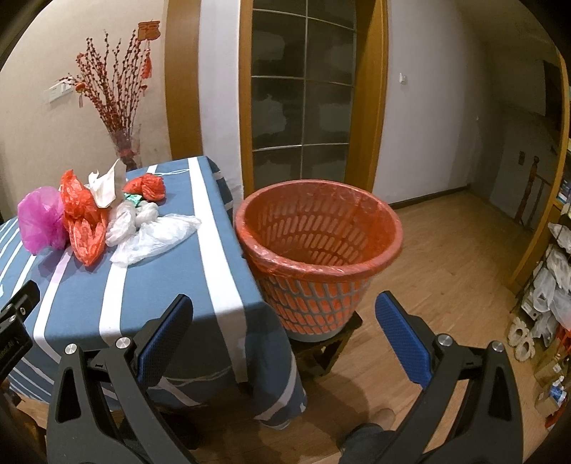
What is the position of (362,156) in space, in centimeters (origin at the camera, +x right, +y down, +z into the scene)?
(60.5, -58.7, 158.3)

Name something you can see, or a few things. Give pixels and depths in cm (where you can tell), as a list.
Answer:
- small dark stool (328, 344)
- wastebasket (318, 257): 55.5 cm
- wooden floor (446, 257): 137.9 cm

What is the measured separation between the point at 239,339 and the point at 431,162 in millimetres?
2497

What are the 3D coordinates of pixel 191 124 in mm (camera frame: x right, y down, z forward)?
(-444, -513, 895)

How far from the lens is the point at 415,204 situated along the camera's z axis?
2099 mm

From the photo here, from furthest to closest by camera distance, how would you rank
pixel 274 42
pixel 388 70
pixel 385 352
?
1. pixel 388 70
2. pixel 274 42
3. pixel 385 352

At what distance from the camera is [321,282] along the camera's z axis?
0.256 meters

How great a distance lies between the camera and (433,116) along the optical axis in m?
1.560

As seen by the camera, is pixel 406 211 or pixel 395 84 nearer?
pixel 395 84

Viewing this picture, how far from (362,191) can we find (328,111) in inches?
52.46

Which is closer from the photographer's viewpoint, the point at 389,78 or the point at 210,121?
the point at 210,121

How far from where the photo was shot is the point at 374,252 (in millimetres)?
408

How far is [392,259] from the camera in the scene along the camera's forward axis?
0.275m

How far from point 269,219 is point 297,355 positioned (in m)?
0.309

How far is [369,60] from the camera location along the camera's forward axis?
3.809 feet

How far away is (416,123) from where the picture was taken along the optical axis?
1515mm

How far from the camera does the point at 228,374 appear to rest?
0.853 ft

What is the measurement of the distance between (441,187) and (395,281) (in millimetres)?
1893
